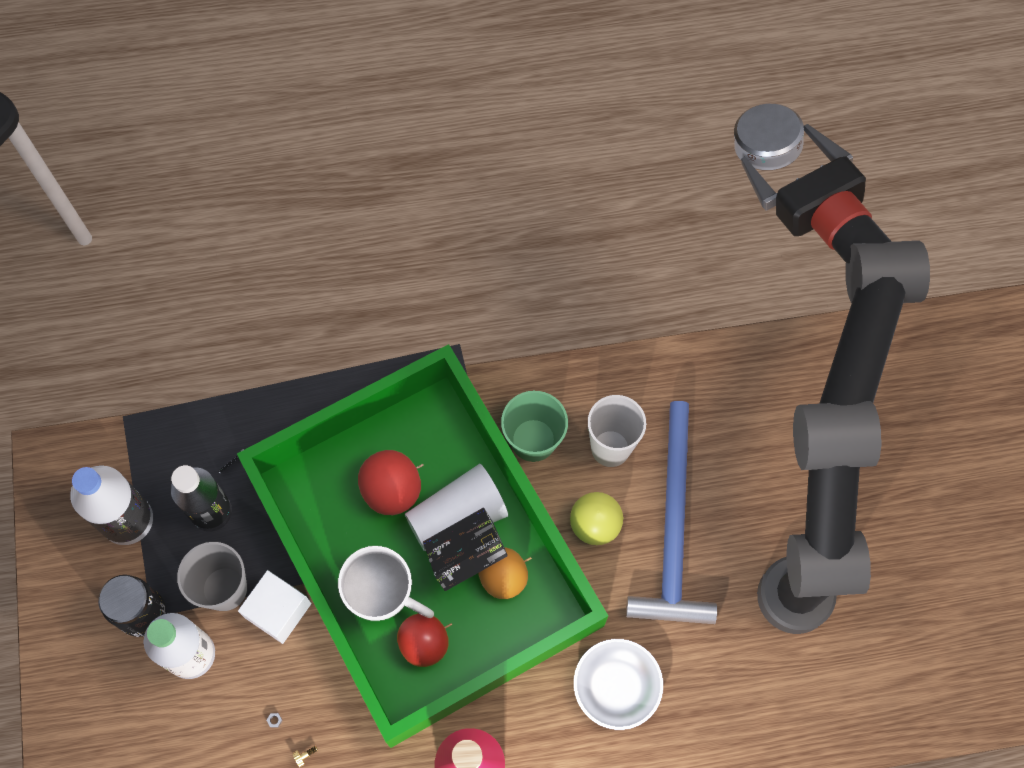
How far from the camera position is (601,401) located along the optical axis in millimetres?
1695

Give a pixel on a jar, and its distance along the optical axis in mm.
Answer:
(130,604), 1619 mm

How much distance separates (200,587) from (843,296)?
1440mm

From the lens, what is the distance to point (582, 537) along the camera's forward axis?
170.4 cm

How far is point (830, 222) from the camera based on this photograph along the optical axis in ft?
5.243

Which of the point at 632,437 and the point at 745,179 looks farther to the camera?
the point at 745,179

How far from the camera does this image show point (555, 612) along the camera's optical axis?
1.710m

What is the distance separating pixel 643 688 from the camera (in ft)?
5.502

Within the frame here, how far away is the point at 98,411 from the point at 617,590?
123.3 centimetres

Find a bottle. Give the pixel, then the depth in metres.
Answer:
[111,504], 1.613 metres

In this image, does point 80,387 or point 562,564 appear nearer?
point 562,564

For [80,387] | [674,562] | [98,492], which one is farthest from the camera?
[80,387]

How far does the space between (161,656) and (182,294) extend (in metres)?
1.180

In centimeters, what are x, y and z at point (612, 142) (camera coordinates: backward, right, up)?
(-273.9, 20.1, 48.3)

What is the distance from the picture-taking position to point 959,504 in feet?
5.786

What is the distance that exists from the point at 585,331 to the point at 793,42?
2.556 feet

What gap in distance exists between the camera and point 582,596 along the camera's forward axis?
1.655 metres

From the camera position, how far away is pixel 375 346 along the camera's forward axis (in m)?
2.588

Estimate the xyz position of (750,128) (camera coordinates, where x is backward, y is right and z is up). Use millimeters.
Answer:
(-1693, 295, 316)
